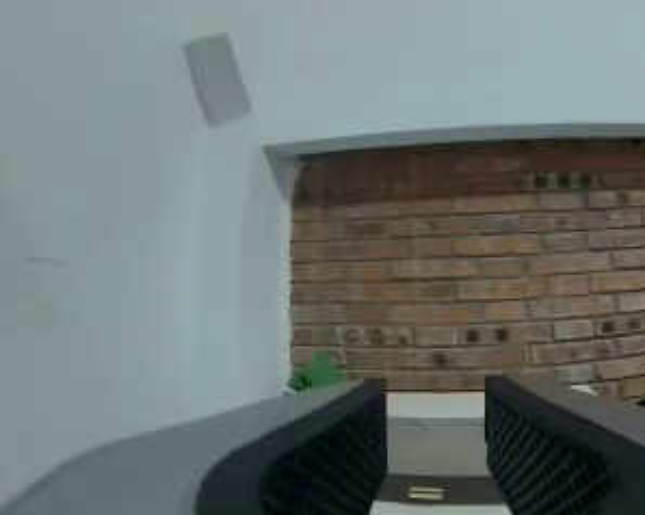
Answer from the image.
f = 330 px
How far does the box seen at (433, 479) lie from the point of view of this shot? In cm, please. 35.5 cm
How far from the camera would you say the point at (462, 208) is? In cm, please. 80.7 cm
Less than 26 cm from the camera: is that where the point at (366, 440) is? Yes
How big is the depth gap between the point at (172, 247) and the point at (563, 487)? In cm, please. 74.7 cm
What depth would a depth sensor at the camera report for the point at (178, 286)? In cm, please. 81.2 cm
Let me know the depth of the point at (189, 9). In cm, please. 77.4 cm
